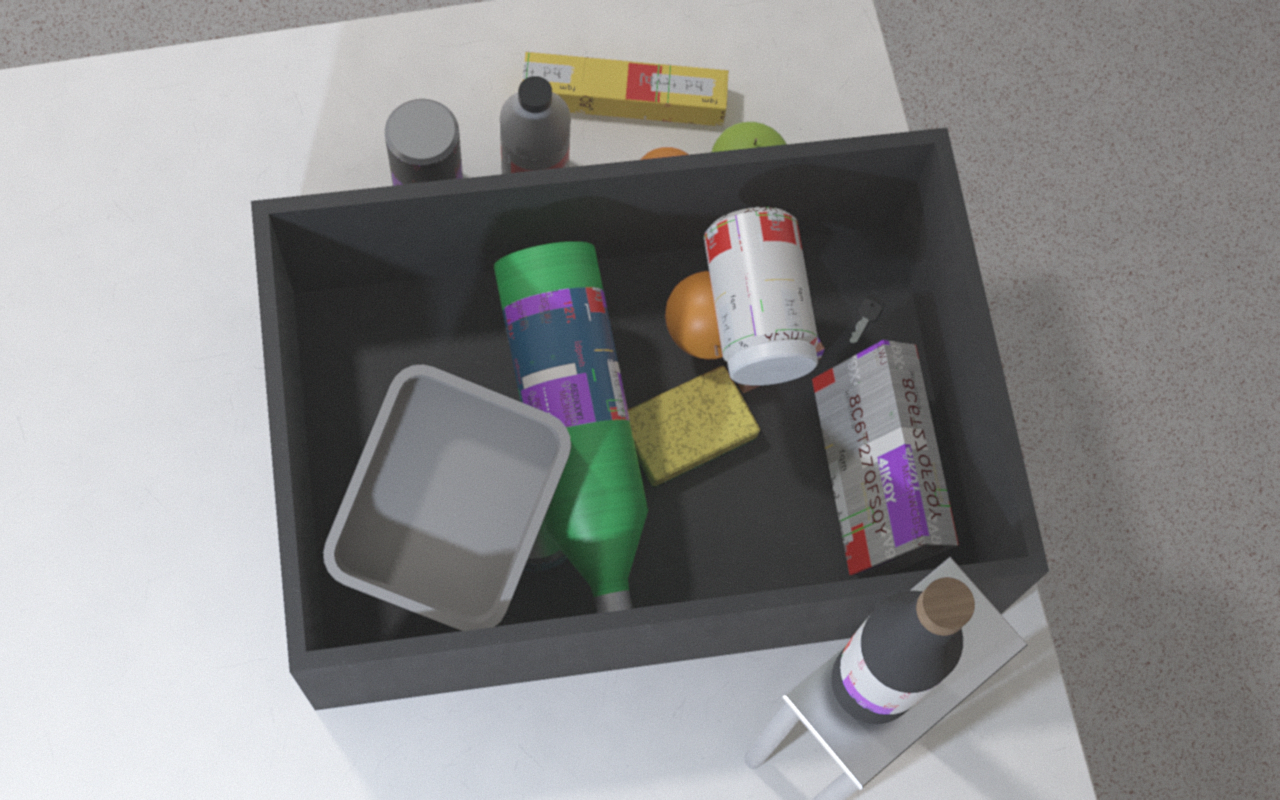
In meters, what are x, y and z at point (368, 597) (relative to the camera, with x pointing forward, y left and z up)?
(1.537, 0.236, -0.172)

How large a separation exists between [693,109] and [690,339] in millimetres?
263

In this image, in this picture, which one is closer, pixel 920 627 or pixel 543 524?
pixel 920 627

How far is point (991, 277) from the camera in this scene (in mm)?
2387

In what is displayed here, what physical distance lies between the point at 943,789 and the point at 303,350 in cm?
68.8

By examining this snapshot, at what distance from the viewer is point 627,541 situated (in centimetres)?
146.9

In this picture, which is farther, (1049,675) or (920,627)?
(1049,675)

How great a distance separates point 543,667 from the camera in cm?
147.3

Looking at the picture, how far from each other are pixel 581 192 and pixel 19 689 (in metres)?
0.64

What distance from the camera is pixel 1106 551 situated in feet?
7.43

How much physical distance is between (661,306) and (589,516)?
0.27 metres

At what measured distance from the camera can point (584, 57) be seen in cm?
169.4

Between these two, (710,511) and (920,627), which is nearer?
(920,627)

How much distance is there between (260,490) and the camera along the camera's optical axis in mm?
1567

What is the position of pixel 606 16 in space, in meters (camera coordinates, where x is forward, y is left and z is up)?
(1.752, 0.033, 0.380)

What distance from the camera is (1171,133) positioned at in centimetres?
247.8

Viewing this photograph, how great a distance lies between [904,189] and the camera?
1.61m
